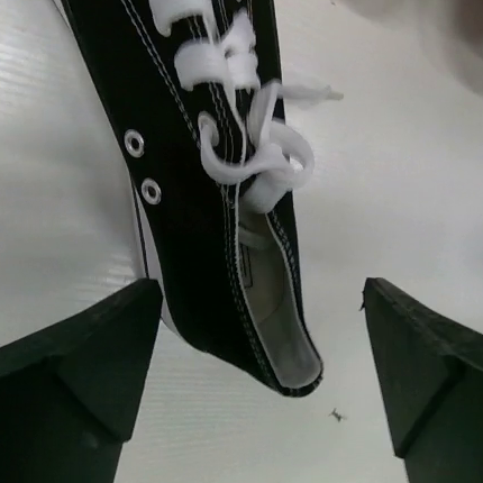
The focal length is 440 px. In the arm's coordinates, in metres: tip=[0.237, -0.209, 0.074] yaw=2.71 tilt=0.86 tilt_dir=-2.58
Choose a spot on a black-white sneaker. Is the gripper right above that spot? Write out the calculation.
Black-white sneaker: pixel (164, 30)
Where the gripper would land: (250, 281)
Error right in the picture ≈ -0.028 m
Error up in the picture ≈ 0.078 m
Picture right, in the arm's axes = (cos(yaw), sin(yaw)) = (cos(2.71), sin(2.71)) = (-0.908, 0.418)
Picture up, in the arm's axes = (-sin(yaw), cos(yaw)) = (-0.418, -0.908)
Move = error right × picture right + error up × picture up = -0.028 × (-0.908, 0.418) + 0.078 × (-0.418, -0.908) = (-0.007, -0.083) m
New position = tip + move = (0.237, -0.209) + (-0.007, -0.083) = (0.230, -0.292) m
Distance to move = √((-0.007)² + (-0.083)²) = 0.083 m
Lined up (within 0.02 m)? 0.083 ≥ 0.02, so no
